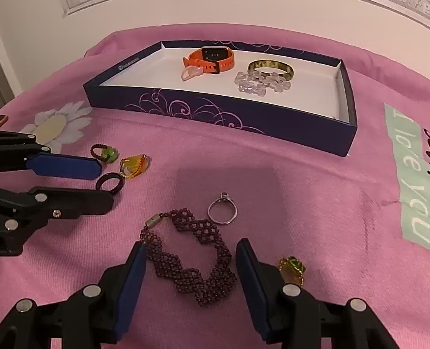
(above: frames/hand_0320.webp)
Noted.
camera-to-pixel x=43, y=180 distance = 17.4 cm
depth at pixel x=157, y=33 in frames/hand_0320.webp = 44.1 cm
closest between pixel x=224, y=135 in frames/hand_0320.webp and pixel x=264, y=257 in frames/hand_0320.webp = Pixel x=264, y=257 in frames/hand_0320.webp
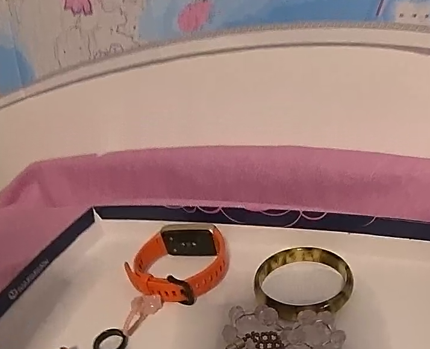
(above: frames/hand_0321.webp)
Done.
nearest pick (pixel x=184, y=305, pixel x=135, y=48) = Pixel x=184, y=305
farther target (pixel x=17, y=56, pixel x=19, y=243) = Pixel x=17, y=56
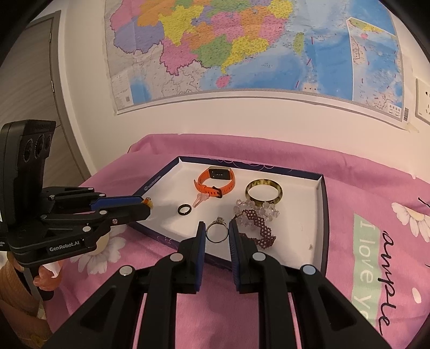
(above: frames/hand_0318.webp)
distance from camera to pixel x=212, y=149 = 41.0 cm
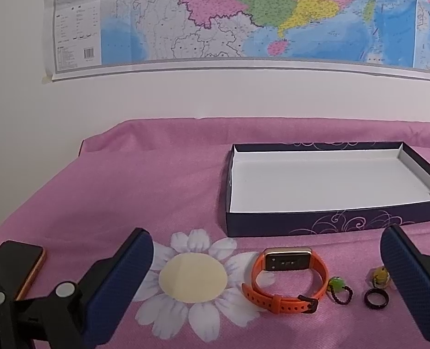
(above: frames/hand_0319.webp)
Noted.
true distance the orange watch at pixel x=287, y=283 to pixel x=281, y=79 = 38.0 cm
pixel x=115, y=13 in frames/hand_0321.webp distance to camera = 36.4 cm
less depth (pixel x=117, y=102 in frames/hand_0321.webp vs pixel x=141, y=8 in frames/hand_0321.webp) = Pixel x=141, y=8 in frames/hand_0321.webp
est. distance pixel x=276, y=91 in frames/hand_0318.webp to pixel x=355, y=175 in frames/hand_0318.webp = 24.0 cm
